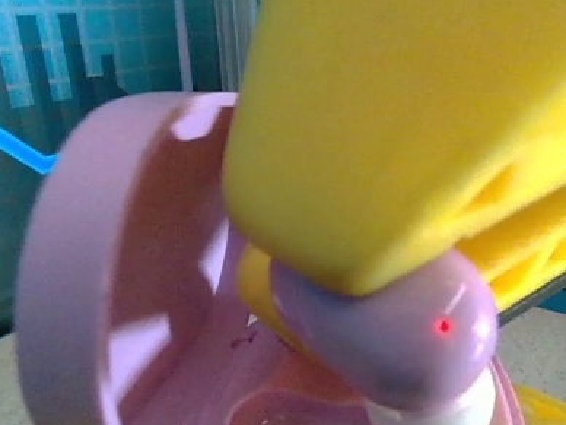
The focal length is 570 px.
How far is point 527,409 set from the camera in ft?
0.23

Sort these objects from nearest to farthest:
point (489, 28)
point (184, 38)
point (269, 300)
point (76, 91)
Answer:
1. point (489, 28)
2. point (269, 300)
3. point (76, 91)
4. point (184, 38)

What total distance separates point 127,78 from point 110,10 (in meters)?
0.07

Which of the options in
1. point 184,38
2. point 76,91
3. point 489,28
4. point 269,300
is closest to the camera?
point 489,28

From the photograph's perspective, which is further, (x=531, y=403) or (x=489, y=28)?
(x=531, y=403)

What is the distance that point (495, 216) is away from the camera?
0.05m

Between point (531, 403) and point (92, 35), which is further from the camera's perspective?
point (92, 35)

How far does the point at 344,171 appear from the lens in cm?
4.0

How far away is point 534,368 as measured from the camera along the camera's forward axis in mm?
473

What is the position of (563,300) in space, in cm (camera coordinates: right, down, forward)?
(30.3, 9.5, 58.2)

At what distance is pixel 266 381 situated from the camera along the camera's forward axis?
0.209ft

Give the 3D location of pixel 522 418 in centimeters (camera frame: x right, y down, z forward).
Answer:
(2.9, 2.5, 6.5)

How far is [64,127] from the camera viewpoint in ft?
2.06

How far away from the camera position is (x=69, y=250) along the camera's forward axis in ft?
0.15

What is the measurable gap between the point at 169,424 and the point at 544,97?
52 millimetres

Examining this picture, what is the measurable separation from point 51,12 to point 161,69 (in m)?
0.14

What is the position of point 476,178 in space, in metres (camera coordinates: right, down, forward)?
(0.013, -0.002, 0.038)

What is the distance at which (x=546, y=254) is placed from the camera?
6.3 cm

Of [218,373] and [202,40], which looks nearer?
[218,373]

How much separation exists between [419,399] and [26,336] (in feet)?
0.10

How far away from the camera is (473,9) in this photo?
0.04m

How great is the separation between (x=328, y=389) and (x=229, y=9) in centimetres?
74.4
